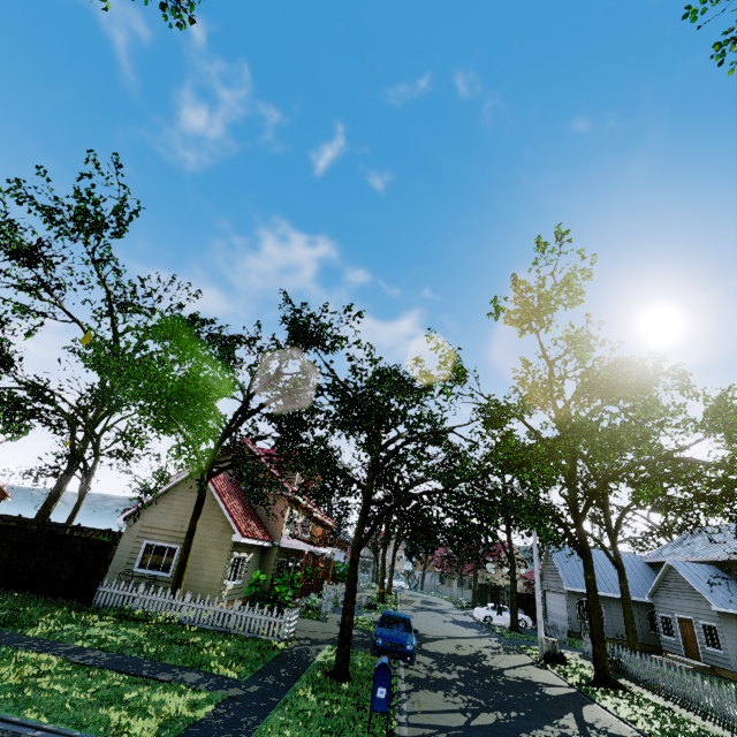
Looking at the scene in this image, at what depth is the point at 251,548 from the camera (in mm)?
21219

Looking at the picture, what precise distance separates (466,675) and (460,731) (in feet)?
20.0

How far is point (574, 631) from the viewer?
27734 mm

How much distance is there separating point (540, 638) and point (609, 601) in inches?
545

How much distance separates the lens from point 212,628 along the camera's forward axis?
13.8 metres

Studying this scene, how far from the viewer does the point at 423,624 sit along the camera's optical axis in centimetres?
2516

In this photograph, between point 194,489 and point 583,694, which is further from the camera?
point 194,489

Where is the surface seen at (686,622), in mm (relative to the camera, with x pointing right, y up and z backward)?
(20211, -16118, -23391)

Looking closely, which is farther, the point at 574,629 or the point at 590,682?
the point at 574,629

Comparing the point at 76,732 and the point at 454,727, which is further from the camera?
the point at 454,727

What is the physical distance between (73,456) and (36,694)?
29448 millimetres

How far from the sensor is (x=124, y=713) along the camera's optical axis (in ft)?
23.7

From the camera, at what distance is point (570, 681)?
50.2 ft

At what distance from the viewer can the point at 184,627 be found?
13477mm

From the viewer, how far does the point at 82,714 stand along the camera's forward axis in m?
6.81

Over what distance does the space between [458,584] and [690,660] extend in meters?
41.0

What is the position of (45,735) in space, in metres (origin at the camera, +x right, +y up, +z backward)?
(-5.49, -6.23, -6.26)

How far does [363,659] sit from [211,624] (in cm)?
617

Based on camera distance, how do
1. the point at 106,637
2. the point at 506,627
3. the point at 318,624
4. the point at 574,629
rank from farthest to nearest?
1. the point at 506,627
2. the point at 574,629
3. the point at 318,624
4. the point at 106,637

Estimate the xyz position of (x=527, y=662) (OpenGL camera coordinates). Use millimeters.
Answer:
(7804, -14397, -18031)

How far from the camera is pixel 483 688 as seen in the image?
12.7 meters

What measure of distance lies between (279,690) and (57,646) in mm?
6289

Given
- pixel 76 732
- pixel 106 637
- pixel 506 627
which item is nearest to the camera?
pixel 76 732
